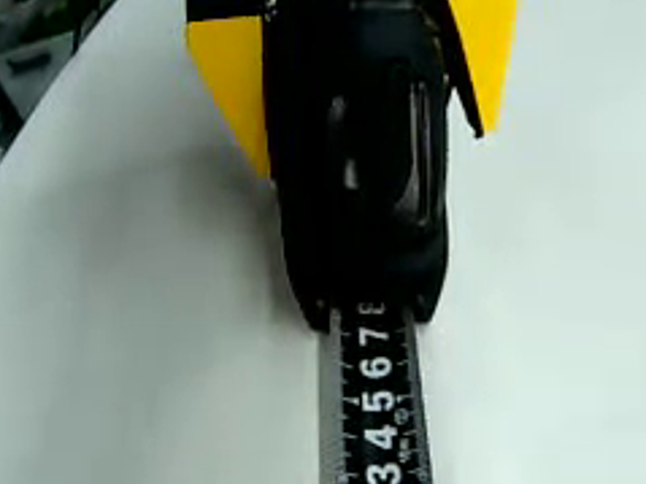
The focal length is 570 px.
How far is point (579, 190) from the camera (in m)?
0.204
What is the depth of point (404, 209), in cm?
14.1
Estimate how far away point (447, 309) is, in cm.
17.4
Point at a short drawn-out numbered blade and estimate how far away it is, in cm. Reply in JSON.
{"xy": [377, 461], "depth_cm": 13.2}
